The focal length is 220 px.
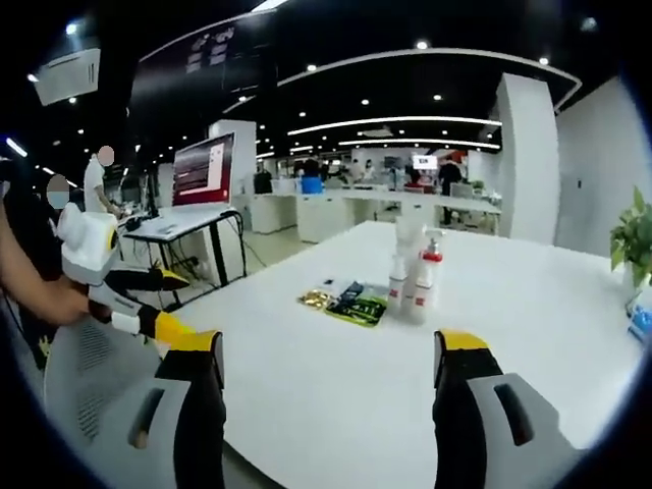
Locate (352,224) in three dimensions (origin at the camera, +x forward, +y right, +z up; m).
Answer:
(3.128, 0.365, 0.231)

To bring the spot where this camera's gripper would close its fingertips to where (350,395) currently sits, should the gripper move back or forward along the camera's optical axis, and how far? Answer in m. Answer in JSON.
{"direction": "forward", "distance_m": 0.104}

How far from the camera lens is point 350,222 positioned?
3077 mm

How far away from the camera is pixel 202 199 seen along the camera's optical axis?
0.612m

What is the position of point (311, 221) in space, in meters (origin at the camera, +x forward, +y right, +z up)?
(3.163, -0.245, 0.278)

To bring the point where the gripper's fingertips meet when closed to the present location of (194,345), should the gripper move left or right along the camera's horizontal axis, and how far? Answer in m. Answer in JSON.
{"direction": "left", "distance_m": 0.075}

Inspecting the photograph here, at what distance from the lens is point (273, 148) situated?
17.624 ft

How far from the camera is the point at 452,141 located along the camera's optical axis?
447.5 centimetres

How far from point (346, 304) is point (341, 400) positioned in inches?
9.42

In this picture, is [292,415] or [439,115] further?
[439,115]

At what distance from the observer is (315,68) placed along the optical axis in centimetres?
235.8

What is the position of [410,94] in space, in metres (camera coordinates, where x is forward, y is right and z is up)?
(3.200, 1.565, 2.789)

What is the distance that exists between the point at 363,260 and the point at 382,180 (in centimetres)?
467.3

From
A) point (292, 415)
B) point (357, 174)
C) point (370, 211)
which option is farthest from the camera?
point (357, 174)

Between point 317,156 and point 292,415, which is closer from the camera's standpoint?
point 292,415

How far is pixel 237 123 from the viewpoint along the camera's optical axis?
4038mm

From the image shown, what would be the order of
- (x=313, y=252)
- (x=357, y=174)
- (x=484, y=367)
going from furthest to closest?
(x=357, y=174)
(x=313, y=252)
(x=484, y=367)

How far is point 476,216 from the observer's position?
348.6 centimetres

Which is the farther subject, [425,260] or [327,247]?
[327,247]

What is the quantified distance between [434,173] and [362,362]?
16.818ft

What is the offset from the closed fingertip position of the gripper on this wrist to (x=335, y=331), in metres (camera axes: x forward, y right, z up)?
(0.243, 0.003, -0.112)

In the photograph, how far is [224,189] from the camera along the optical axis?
57.8cm

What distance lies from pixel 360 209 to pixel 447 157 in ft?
11.150

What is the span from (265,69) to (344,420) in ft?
2.576

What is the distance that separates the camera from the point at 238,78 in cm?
45.9

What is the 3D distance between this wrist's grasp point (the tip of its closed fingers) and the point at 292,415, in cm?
18.5

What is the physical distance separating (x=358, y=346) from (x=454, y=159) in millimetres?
5791
